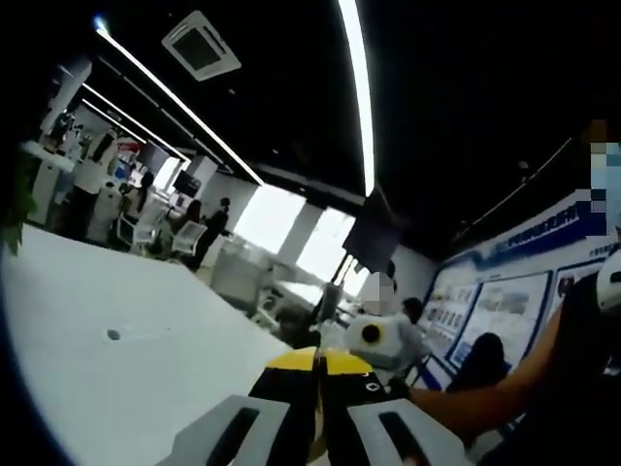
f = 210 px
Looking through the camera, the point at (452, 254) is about 3.6 m away.
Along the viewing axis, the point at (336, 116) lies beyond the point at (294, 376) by 2.1 m.
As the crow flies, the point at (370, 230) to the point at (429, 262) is 4.0 m.
